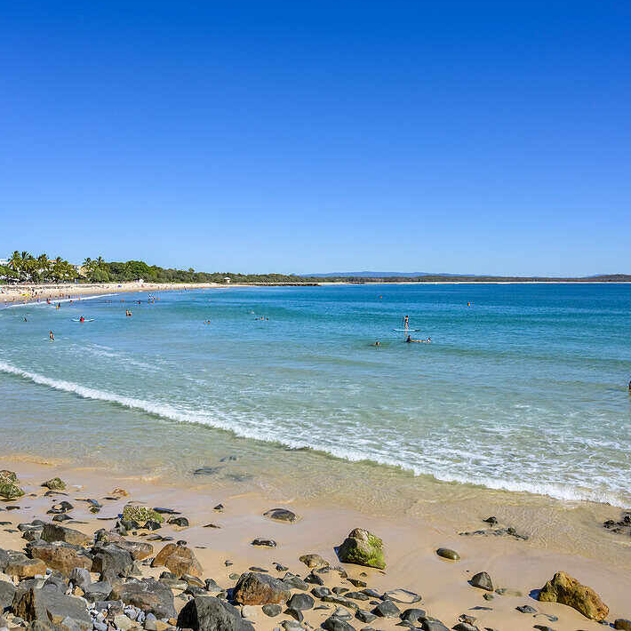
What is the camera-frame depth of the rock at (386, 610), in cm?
652.7
